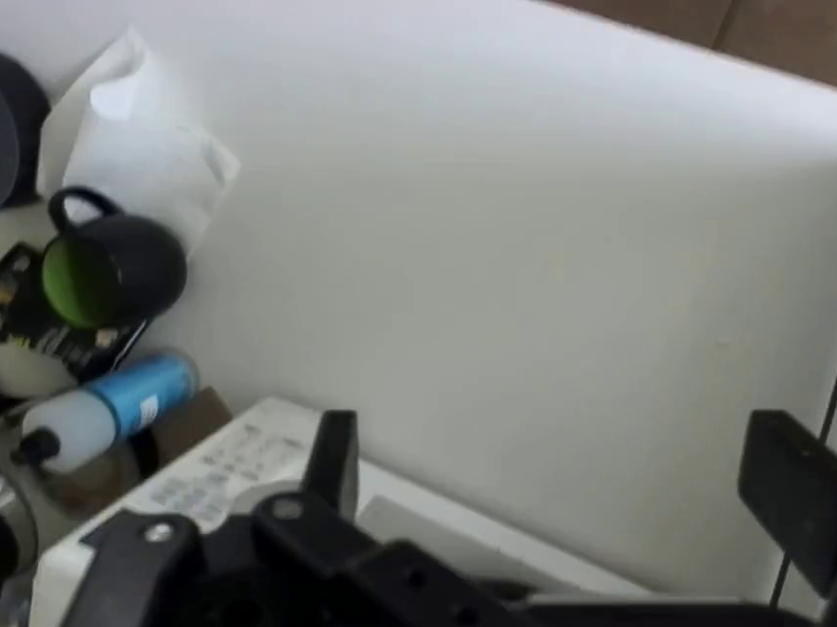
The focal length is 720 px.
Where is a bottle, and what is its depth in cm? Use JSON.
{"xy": [86, 418], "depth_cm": 63.0}
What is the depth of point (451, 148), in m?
0.60
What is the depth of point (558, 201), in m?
0.59
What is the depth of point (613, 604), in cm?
9.6
